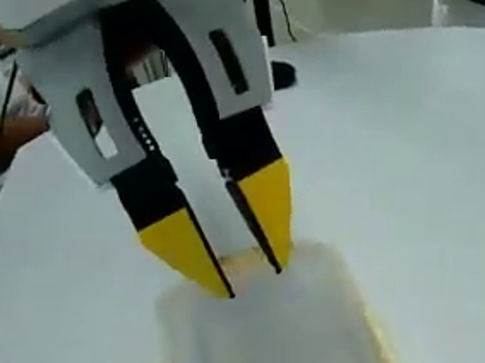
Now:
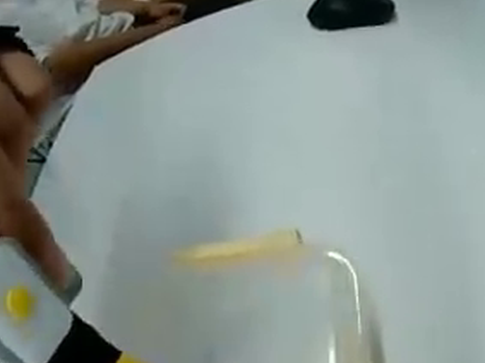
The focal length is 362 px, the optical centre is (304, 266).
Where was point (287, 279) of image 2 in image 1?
[256, 299]
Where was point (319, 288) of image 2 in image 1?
[286, 299]
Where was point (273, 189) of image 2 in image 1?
[223, 231]
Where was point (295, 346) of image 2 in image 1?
[279, 349]
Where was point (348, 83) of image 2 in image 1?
hidden
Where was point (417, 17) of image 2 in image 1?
[310, 79]
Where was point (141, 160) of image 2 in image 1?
[88, 226]
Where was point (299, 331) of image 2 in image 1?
[278, 336]
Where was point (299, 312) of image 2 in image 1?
[274, 321]
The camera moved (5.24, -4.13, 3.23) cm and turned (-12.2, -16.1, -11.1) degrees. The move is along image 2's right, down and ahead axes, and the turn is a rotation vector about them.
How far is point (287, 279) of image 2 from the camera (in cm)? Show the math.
Match in image 1: (256, 299)
Lens distortion: small
Without the rotation = (256, 299) rotated by (12.2, 16.1, 11.1) degrees = (360, 222)
Shift in x = 360 − 287 = 73 px
Pixels from centre = 360 − 304 = 56 px
Depth = (focal length × move right − pixels from centre × move ahead) ÷ shift = (362 × 5.24 − 56 × 3.23) ÷ 73 = (1896.88 − 180.88) ÷ 73 = 1716 ÷ 73 = 23.5 cm
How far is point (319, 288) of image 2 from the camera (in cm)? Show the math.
Match in image 1: (286, 299)
Lens distortion: small
Without the rotation = (286, 299) rotated by (12.2, 16.1, 11.1) degrees = (391, 227)
Shift in x = 391 − 319 = 72 px
Pixels from centre = 391 − 304 = 87 px
Depth = (focal length × move right − pixels from centre × move ahead) ÷ shift = (362 × 5.24 − 87 × 3.23) ÷ 72 = (1896.88 − 281.01) ÷ 72 = 1615.87 ÷ 72 = 22.4 cm
